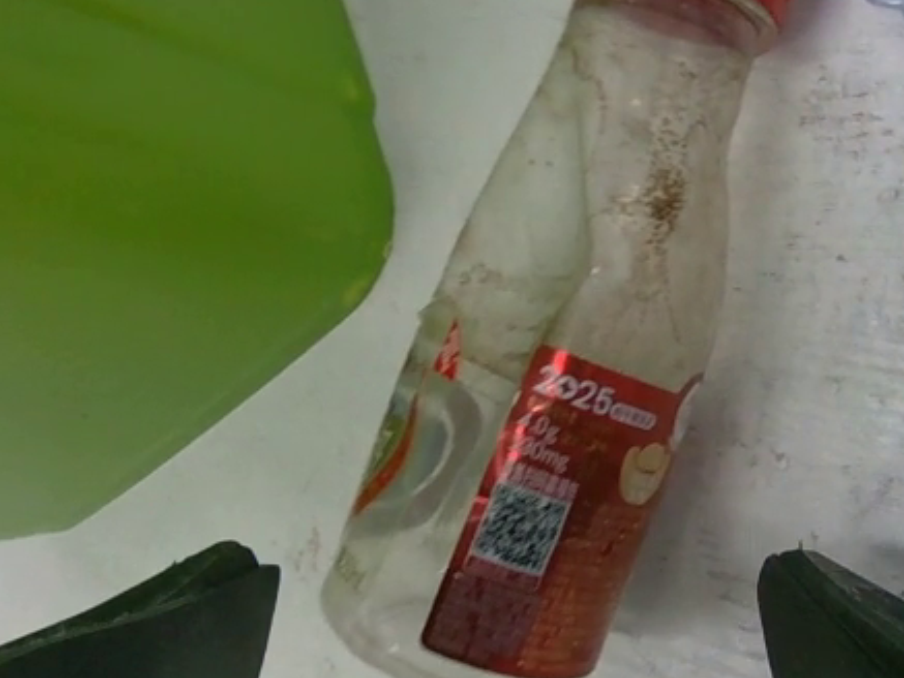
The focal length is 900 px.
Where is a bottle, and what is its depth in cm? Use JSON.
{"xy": [534, 426], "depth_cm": 14.6}
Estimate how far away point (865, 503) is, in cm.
16.7
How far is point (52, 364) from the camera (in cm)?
21.2
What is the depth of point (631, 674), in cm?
19.8
